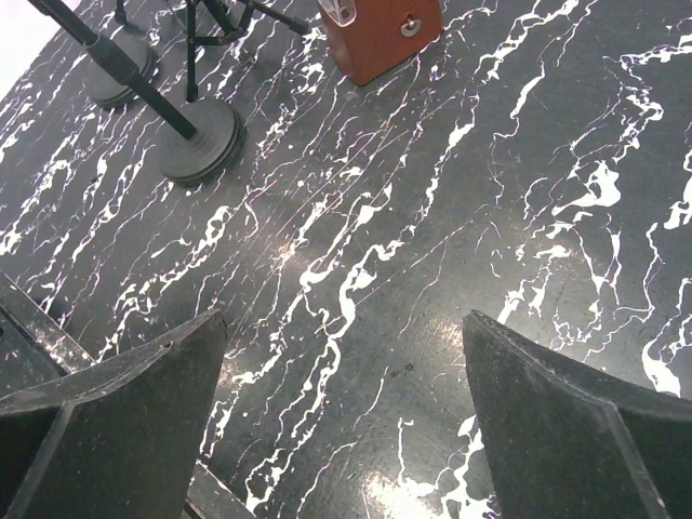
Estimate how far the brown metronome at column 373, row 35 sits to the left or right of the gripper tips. Right 2.6 centimeters.
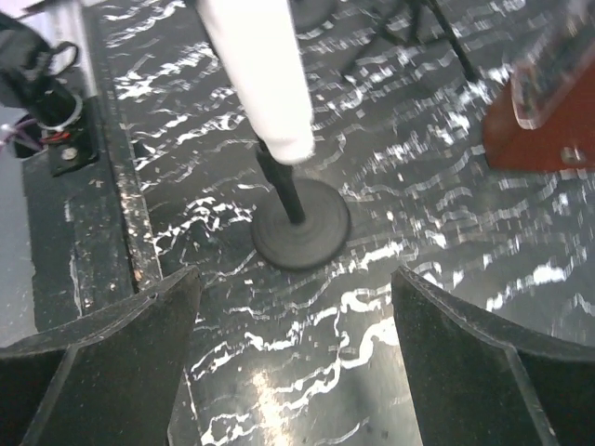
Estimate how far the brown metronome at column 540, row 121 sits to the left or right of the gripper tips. Right 22.1 centimeters.
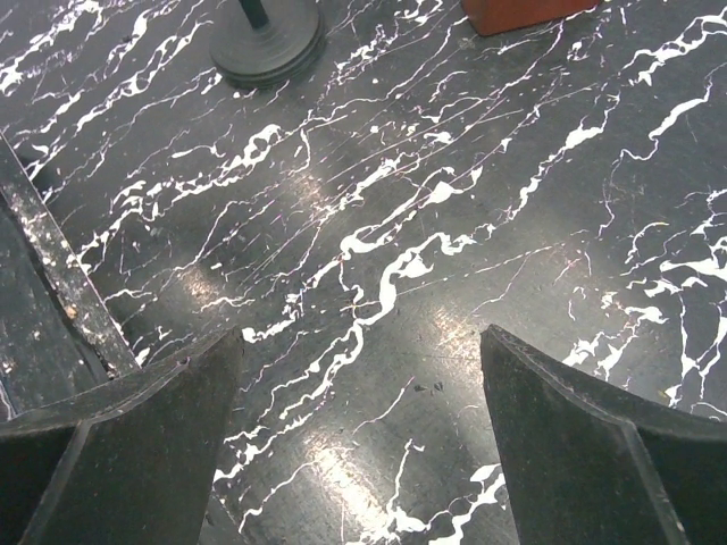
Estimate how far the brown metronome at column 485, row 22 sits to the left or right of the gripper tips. Right 9.9 centimeters.
